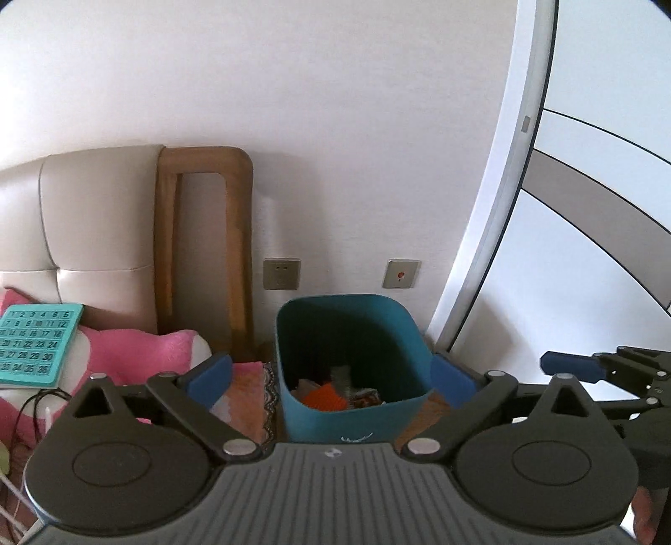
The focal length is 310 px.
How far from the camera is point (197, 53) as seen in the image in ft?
1.281

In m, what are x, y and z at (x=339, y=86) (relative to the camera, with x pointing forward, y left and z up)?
(0.482, -0.013, 0.355)

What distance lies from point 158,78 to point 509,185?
74.7 cm

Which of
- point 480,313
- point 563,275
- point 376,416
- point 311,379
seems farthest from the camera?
point 480,313

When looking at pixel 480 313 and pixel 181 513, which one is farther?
pixel 480 313

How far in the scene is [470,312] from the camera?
0.772 metres

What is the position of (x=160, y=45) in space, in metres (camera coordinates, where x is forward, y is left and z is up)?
(0.359, 0.305, 0.419)

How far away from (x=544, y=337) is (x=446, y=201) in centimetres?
37.1

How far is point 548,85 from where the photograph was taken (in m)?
0.449

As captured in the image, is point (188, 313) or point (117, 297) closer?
point (117, 297)

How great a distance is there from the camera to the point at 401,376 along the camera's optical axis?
0.502 meters

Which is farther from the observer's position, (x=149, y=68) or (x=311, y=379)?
(x=311, y=379)

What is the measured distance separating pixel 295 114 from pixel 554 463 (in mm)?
579

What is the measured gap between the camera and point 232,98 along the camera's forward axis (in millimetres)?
458

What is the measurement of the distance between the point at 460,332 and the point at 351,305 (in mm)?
444

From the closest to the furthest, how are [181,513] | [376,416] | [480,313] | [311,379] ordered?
[181,513] → [376,416] → [311,379] → [480,313]

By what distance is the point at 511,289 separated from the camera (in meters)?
0.610

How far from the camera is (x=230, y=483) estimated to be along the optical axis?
0.154 feet

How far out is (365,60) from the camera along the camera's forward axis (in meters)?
0.461

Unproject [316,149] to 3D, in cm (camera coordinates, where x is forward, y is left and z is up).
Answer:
(54.4, 2.9, 24.9)

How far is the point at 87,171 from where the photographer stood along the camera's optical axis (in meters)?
0.367

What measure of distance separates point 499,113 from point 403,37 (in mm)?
284

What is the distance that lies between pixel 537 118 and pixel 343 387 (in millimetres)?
708
